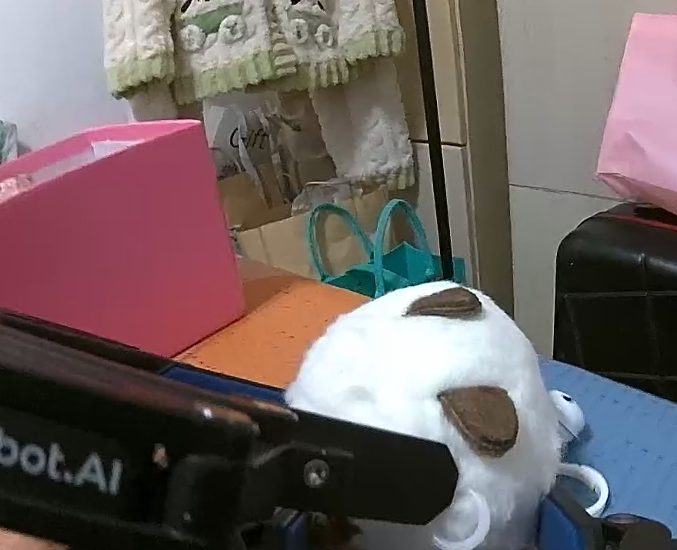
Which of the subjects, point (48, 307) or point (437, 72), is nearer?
point (48, 307)

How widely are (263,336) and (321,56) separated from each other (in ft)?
2.90

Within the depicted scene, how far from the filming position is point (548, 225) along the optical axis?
950 millimetres

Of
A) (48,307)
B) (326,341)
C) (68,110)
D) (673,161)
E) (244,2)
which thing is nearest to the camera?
(326,341)

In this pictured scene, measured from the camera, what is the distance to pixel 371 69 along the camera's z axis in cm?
115.3

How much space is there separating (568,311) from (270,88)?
0.66 meters

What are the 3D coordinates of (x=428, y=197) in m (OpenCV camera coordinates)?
(0.201, -0.180, 1.303)

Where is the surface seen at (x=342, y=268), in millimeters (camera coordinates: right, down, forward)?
(8, -14, 1172)

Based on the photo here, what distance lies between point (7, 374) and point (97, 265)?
21.0cm

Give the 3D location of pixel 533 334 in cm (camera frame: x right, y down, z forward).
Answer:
(37.6, 11.0, 106.6)

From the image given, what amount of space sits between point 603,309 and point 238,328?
54.0 cm

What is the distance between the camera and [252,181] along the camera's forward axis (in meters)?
1.58

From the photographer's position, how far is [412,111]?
1.23 metres

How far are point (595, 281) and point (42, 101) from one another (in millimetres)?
1407

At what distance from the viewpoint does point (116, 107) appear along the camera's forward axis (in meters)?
1.49

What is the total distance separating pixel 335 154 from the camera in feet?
4.17

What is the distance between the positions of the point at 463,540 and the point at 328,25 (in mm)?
1090

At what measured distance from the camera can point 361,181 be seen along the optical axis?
1253mm

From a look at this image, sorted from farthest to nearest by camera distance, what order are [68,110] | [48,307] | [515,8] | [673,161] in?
[68,110] > [515,8] > [673,161] > [48,307]

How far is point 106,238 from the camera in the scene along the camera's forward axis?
256 mm

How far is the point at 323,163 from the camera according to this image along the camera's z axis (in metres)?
1.47

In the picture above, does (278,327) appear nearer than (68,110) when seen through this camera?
Yes

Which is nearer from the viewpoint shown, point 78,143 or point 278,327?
point 278,327
